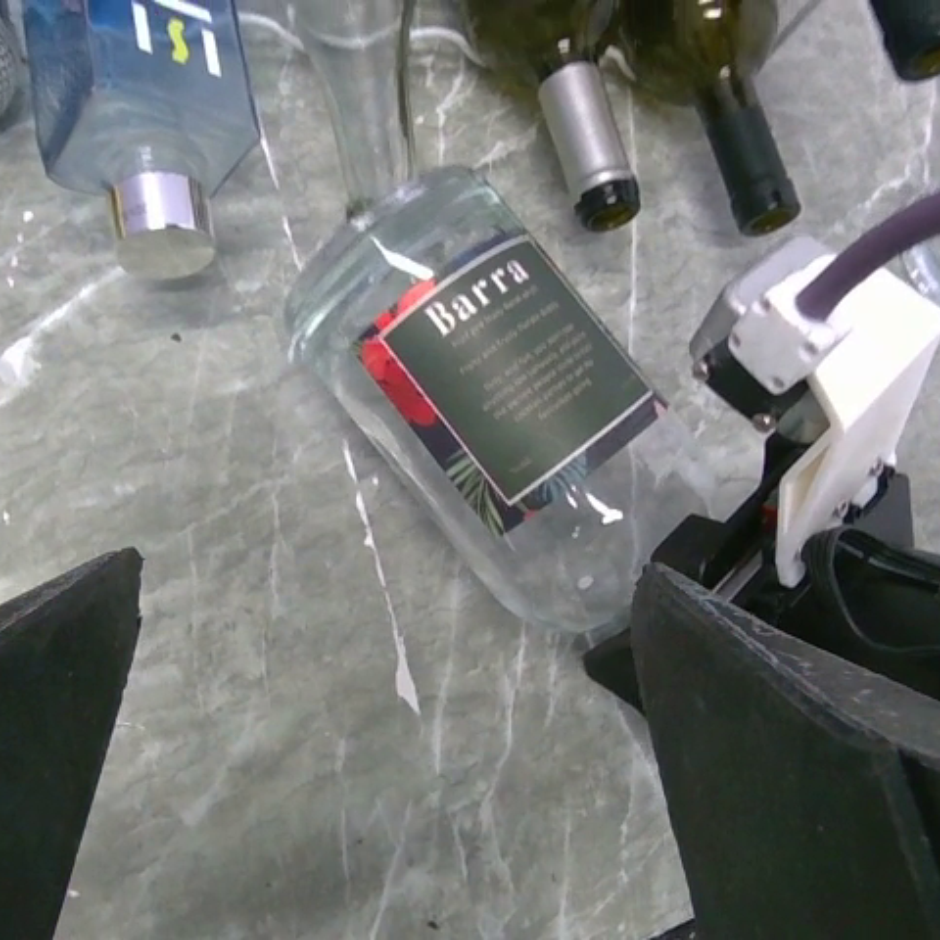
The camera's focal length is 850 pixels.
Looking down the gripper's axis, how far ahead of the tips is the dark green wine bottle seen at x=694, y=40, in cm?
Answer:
Roughly 33.8 centimetres.
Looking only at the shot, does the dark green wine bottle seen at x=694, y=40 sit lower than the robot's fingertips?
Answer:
No.
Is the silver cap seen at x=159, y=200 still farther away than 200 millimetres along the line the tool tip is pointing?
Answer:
no
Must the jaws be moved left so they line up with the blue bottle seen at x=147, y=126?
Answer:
yes
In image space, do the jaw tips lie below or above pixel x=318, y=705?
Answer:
The jaw tips appear above pixel x=318, y=705 in the picture.
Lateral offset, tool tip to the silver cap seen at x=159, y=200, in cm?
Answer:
8.1 centimetres to the left.
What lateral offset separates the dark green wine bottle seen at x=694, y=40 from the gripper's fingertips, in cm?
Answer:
That's 13.5 centimetres to the right.
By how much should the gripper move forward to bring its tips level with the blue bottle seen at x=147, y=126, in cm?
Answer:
The blue bottle seen at x=147, y=126: 18.1 centimetres.
